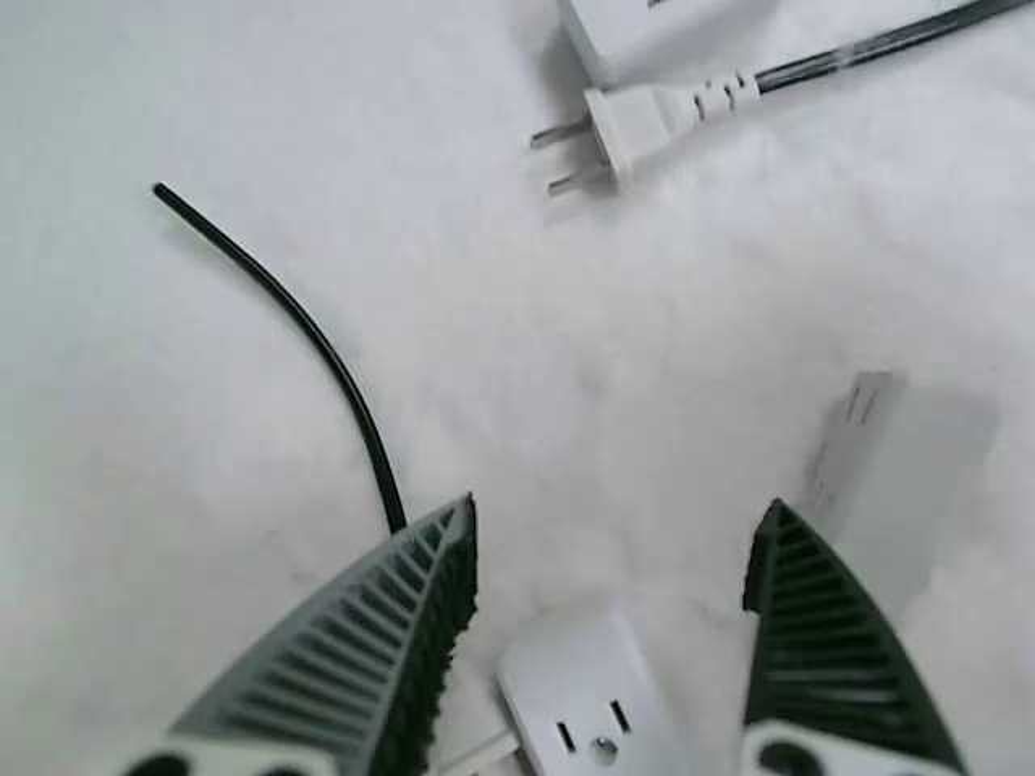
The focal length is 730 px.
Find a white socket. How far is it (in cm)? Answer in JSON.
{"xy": [581, 712], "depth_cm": 15.6}
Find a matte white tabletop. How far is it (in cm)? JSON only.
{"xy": [194, 97], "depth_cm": 17.0}
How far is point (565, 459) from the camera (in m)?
0.16
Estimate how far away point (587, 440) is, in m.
0.16
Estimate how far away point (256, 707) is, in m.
0.08
